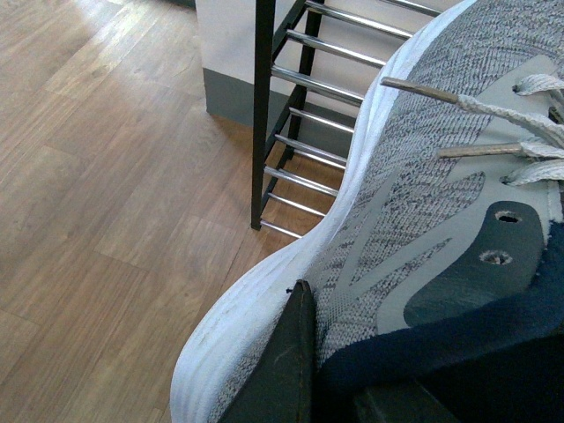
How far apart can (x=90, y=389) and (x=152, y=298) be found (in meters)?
0.175

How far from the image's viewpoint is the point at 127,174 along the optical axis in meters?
0.788

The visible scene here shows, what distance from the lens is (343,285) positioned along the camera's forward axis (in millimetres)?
79

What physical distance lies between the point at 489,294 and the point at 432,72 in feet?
0.327

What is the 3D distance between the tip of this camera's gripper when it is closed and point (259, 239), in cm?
63.5

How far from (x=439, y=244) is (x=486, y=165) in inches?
1.11

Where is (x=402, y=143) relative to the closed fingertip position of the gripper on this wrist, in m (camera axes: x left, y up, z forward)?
(-0.029, 0.044, 0.010)

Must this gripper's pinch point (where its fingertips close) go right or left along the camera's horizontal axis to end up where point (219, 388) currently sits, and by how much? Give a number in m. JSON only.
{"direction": "left", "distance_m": 0.028}

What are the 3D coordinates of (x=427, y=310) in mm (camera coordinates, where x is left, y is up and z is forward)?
(-28, -18, 67)

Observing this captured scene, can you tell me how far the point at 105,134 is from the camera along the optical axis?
0.839 metres

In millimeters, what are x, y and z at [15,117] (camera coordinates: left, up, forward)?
(647, 239, 846)

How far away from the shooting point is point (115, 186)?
2.528ft

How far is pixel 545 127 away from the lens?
0.086 meters

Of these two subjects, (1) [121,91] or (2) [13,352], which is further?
(1) [121,91]

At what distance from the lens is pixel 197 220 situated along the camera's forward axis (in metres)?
0.743

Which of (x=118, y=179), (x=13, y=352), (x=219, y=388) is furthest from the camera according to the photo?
(x=118, y=179)

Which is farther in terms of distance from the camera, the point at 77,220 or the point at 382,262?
the point at 77,220

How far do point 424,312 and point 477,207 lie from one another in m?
0.030

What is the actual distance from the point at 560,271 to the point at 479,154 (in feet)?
0.117

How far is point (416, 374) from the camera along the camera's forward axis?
0.062 metres

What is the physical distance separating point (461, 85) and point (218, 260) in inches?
24.86

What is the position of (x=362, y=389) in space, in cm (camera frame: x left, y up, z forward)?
(-1.4, -3.0, 6.1)

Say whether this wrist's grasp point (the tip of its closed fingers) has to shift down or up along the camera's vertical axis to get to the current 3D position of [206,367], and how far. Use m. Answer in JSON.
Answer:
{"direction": "down", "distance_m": 0.032}

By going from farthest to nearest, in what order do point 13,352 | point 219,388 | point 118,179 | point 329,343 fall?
point 118,179
point 13,352
point 219,388
point 329,343

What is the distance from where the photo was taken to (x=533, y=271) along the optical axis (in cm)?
6.7

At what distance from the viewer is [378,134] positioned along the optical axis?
136 mm
